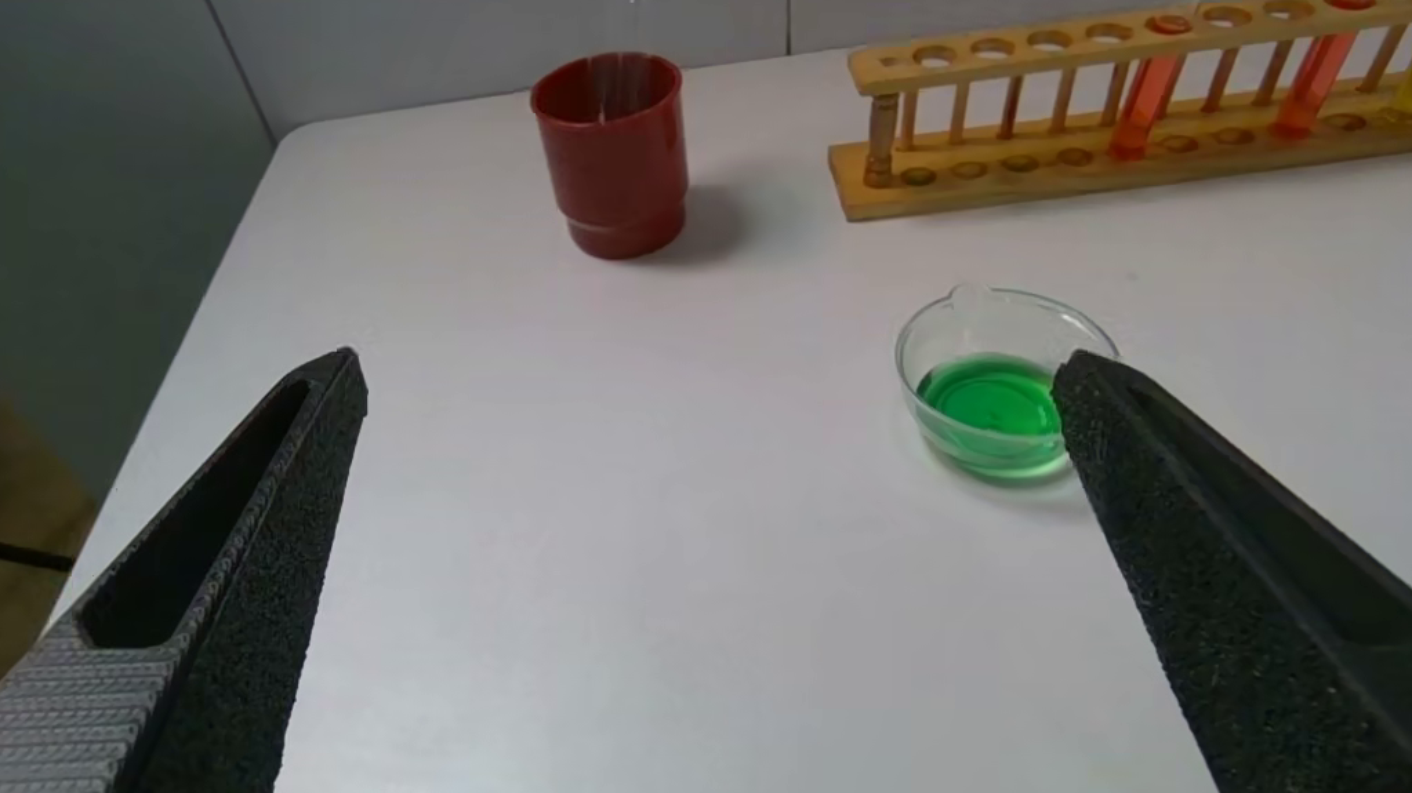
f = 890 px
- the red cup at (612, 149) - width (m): 0.075
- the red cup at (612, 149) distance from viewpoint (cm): 45.9
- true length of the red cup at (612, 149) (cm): 11.7
